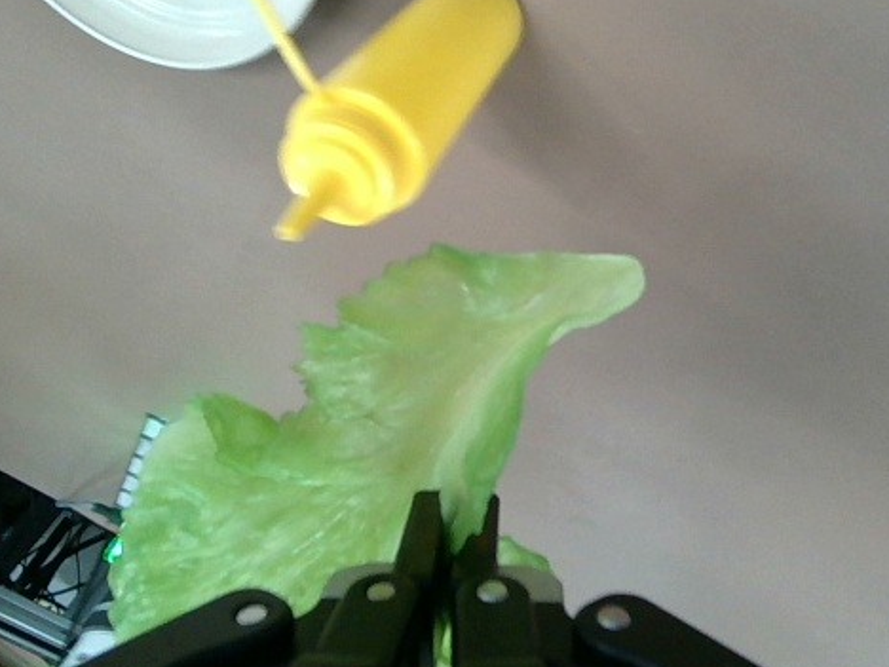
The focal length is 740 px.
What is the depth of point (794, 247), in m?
0.362
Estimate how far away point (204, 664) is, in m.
0.100
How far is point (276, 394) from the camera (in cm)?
55.5
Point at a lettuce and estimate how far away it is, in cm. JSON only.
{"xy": [251, 500], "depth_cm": 17.7}
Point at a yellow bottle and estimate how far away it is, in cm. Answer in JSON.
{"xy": [371, 130], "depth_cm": 22.4}
